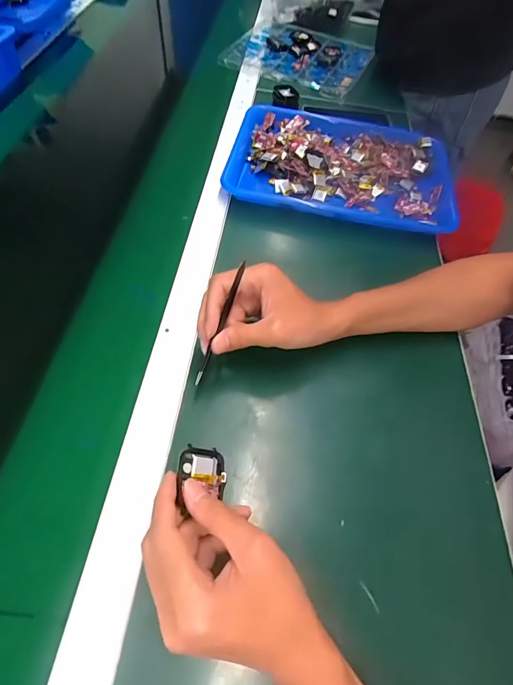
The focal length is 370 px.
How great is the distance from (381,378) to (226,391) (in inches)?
6.45

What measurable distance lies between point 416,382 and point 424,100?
0.60 metres

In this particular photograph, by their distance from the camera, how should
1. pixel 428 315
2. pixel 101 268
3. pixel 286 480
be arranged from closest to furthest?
pixel 286 480
pixel 428 315
pixel 101 268

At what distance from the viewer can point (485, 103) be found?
0.69m

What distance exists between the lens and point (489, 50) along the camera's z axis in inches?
26.94

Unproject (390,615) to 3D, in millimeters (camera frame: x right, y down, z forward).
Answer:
(104, 212, 288)

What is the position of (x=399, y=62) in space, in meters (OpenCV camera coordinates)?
(0.277, -0.543, 0.719)

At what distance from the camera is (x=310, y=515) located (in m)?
0.32

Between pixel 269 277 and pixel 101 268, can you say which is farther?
pixel 101 268

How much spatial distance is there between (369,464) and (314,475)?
0.05m

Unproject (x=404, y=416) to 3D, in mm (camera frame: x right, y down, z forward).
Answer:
(146, 73, 366)

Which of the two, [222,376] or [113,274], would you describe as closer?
[222,376]

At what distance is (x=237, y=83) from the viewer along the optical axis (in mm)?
762

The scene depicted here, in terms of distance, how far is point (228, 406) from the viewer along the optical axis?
0.41m

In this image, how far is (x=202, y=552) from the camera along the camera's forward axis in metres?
0.27

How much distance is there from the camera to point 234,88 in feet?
2.57

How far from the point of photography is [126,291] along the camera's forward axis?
132.3cm

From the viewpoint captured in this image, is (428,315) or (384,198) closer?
(428,315)

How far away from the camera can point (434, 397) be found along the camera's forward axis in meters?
0.37

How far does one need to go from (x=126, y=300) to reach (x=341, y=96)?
3.107ft

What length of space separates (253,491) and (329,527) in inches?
2.86

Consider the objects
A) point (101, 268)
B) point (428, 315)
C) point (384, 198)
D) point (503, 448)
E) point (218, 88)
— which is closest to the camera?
point (428, 315)

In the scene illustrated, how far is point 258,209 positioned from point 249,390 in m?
0.27
